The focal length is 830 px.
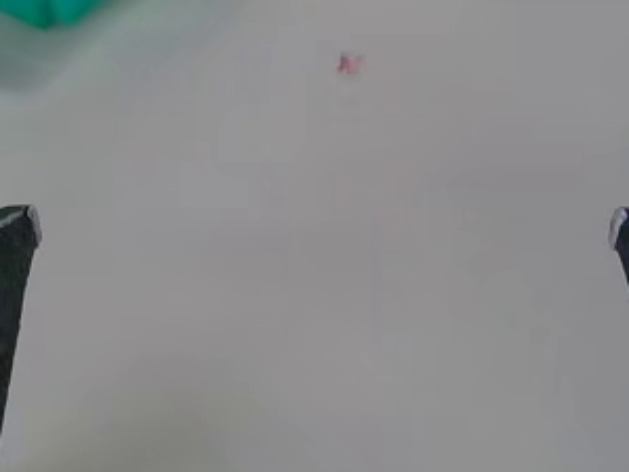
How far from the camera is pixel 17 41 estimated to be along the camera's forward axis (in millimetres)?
271

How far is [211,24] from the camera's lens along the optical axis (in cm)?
28.8

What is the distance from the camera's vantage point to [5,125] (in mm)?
247

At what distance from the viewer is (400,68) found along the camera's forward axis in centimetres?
28.6

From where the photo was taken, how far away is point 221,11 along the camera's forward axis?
292 mm

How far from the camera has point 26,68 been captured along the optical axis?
0.263m

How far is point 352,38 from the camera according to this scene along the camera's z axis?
292 mm

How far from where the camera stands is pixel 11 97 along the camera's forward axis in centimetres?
25.4
